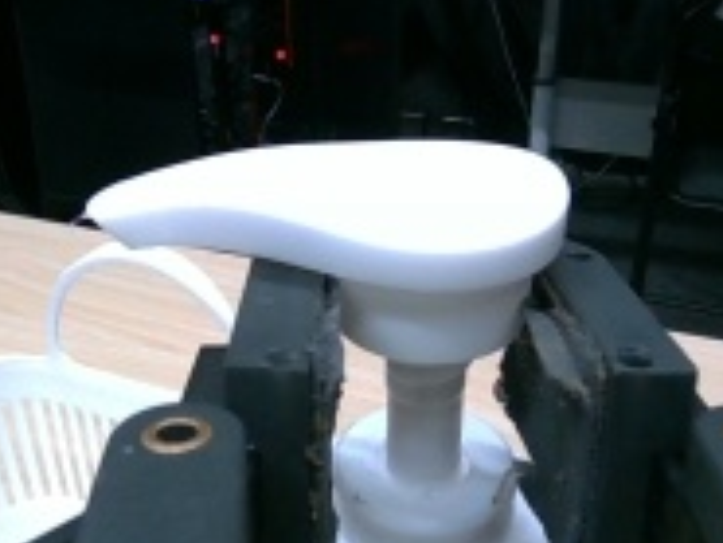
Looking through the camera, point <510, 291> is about 9.7 cm away.
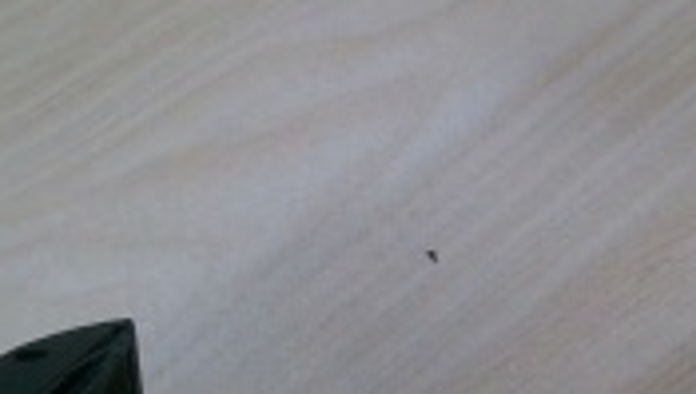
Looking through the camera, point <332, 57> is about 19.1 cm away.
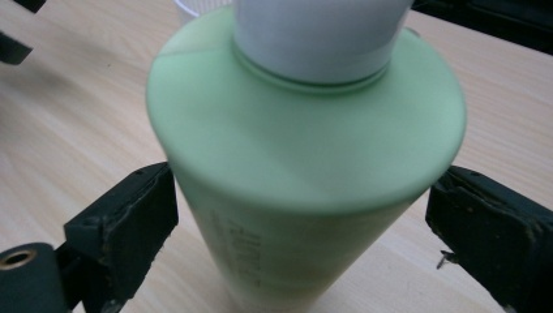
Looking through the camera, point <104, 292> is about 6.3 cm away.
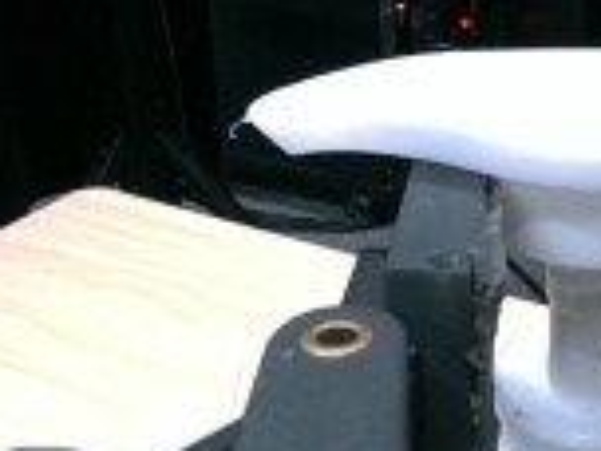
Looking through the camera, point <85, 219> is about 76.0 cm away.
